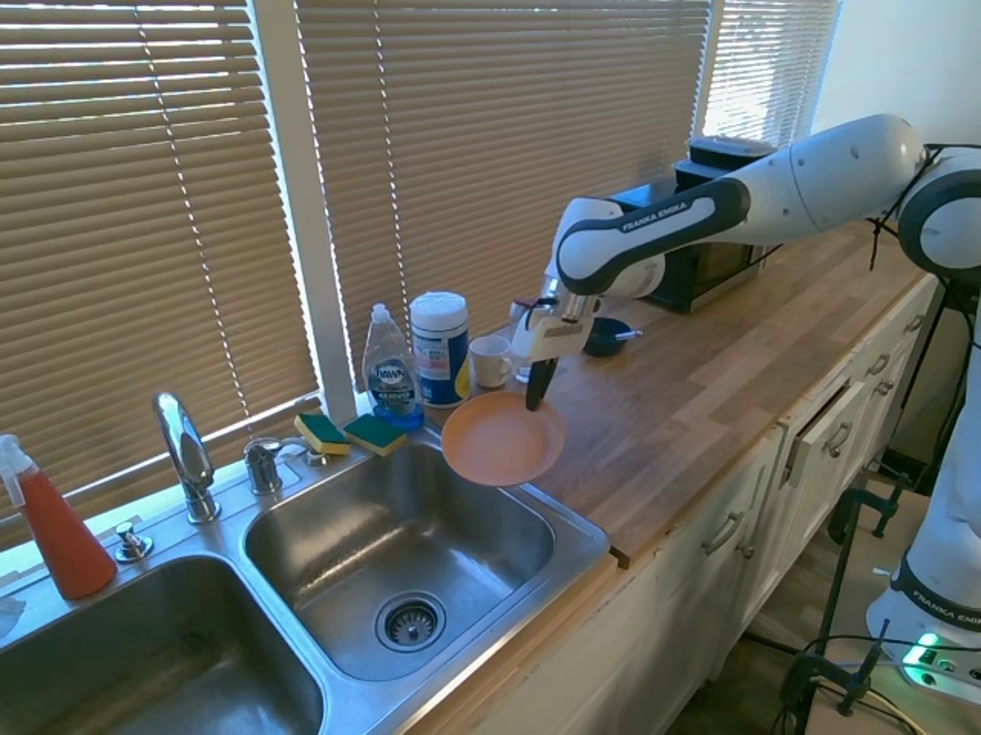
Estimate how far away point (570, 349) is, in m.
1.033
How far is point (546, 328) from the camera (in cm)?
93.5
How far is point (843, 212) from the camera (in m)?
0.683
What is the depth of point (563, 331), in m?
0.988
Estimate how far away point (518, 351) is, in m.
0.922
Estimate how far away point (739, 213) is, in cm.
70.9
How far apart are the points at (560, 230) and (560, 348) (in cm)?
18.8
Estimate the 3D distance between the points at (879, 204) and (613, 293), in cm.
32.0
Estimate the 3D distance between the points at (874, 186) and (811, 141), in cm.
8.5
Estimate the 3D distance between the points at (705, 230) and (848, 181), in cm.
15.0
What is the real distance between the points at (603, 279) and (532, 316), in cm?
14.3
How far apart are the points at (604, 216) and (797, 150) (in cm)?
27.6
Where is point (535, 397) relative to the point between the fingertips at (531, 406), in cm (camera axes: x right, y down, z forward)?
0.6, -1.6, -1.9
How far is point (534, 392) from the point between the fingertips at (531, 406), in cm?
3.1
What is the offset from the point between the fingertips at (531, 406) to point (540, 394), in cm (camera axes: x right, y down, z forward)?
1.4, -2.1, -1.8
